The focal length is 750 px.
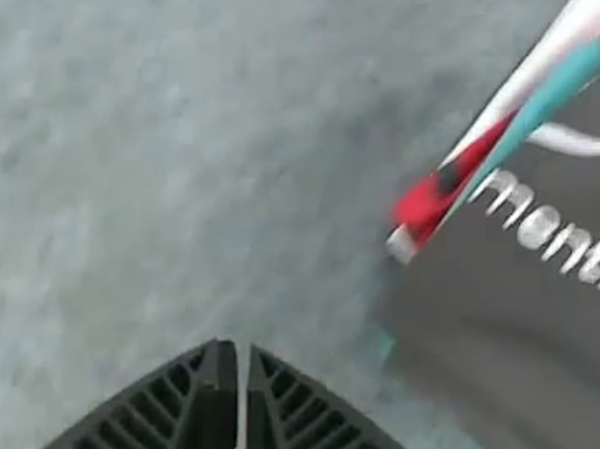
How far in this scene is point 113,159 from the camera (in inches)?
13.14

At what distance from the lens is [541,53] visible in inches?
14.33

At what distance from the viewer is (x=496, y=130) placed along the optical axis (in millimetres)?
332

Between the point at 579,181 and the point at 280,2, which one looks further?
the point at 280,2

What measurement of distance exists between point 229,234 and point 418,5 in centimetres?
14.7

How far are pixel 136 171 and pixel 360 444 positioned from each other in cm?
25.0

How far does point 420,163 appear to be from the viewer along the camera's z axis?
35.0 centimetres

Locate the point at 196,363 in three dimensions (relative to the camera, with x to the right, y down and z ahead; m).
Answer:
(-0.017, 0.023, 0.124)

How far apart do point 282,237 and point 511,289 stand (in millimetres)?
101

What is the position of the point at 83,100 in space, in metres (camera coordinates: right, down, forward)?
(-0.098, -0.056, 0.339)

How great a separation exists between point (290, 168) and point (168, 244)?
0.215 ft

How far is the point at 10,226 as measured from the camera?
322 mm

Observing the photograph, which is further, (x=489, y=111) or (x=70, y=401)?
(x=489, y=111)

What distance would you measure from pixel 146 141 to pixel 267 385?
0.24 metres

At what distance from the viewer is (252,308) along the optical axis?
327 mm

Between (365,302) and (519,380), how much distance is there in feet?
0.24

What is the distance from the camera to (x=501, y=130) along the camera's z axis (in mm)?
330

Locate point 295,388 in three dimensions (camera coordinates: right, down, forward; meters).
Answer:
(-0.001, 0.026, 0.116)

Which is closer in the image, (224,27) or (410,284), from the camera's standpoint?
(410,284)

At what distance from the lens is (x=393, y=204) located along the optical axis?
13.57 inches

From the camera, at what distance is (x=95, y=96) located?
1.115ft
